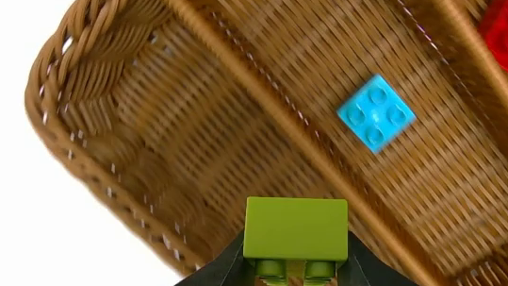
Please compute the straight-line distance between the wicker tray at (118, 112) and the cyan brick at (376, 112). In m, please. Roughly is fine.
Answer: 0.16 meters.
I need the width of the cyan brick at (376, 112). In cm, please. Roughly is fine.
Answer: 3 centimeters.
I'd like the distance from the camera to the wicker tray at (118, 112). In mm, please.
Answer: 232 millimeters.
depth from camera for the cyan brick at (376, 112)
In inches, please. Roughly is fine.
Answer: 8 inches.
